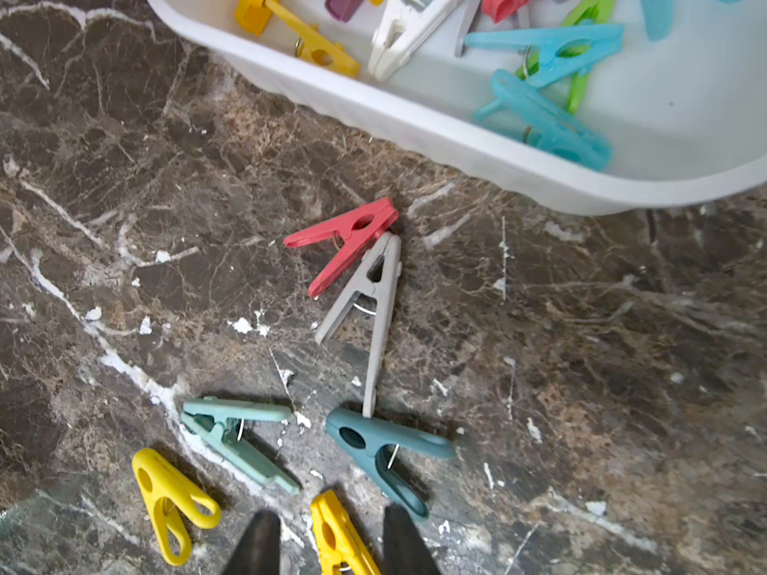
**Question:** How far forward until the jaws are level with the marble @ (38,188)? In millimetres, please. No need to be exact. Say it as you would aloud.
**Answer:** two hundred one millimetres

**Question:** The red peg @ (364,223): nearer than 70 millimetres to the end effector's fingertips? Answer yes or no.
**Answer:** no

**Question:** Estimate the distance between the fingertips and the grey clothespin @ (380,288). In millimetres, please. No need to be exact. Say it as you would aloud.
**Answer:** one hundred five millimetres

